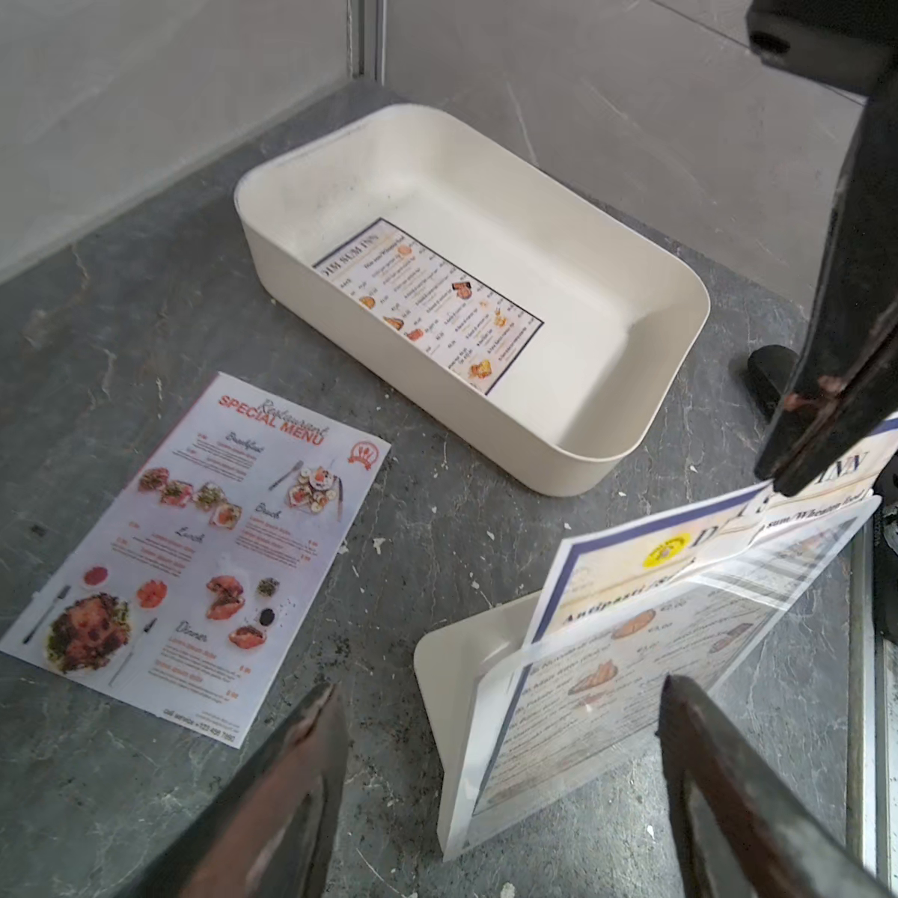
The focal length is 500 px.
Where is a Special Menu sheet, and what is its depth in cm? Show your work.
Location: (166, 619)
Opposite edges: (111, 505), (311, 605)
Apparent size = sqrt((311 - 111)^2 + (605 - 505)^2) = 224 px
Actual size ≈ 14.2 cm
Distance = focal length * actual size / apparent size = 500 * 14.2 / 224 = 31.7 cm
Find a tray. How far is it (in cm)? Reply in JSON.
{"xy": [405, 170], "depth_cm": 54.0}
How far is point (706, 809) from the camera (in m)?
0.071
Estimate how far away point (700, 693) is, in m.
0.083
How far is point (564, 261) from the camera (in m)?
0.529
